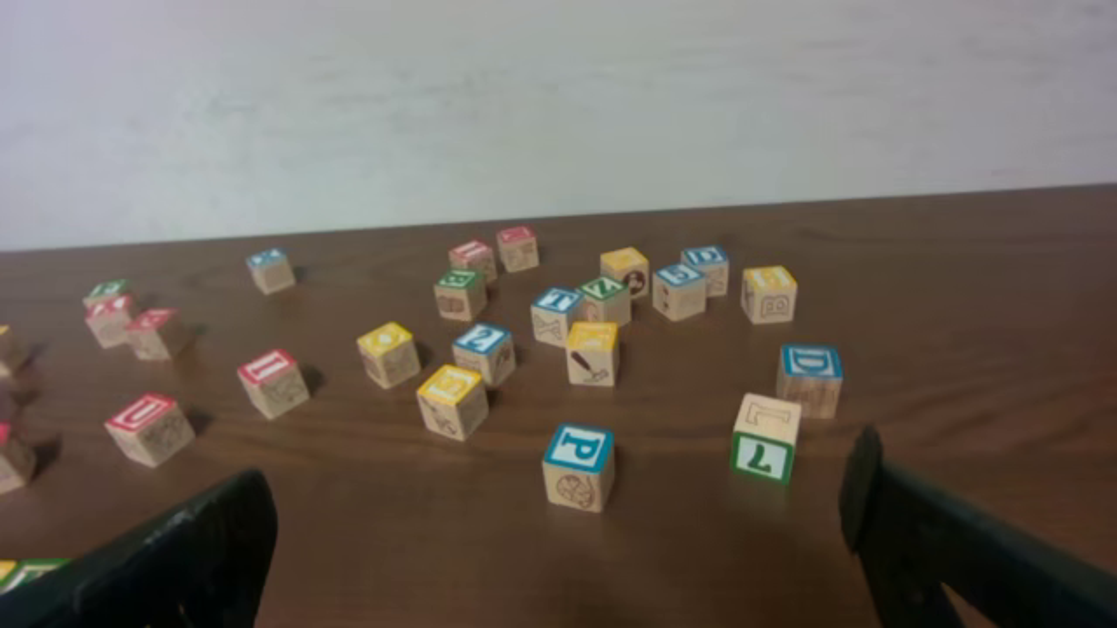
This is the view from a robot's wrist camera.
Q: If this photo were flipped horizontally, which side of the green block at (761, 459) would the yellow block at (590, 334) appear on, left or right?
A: Right.
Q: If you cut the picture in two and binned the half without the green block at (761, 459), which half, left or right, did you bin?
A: Left.
